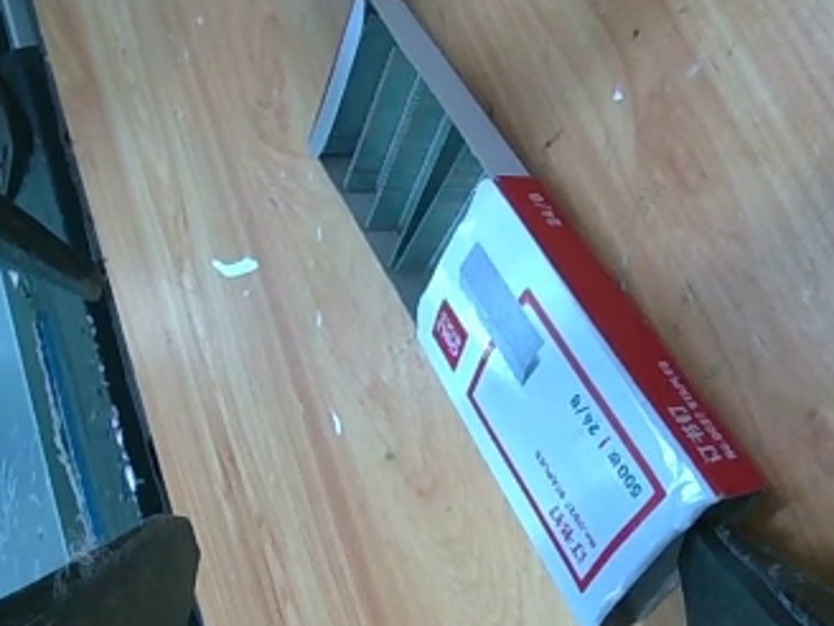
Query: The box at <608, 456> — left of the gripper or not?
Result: Nope.
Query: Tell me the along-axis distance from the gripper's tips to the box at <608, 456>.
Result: 1.0cm.
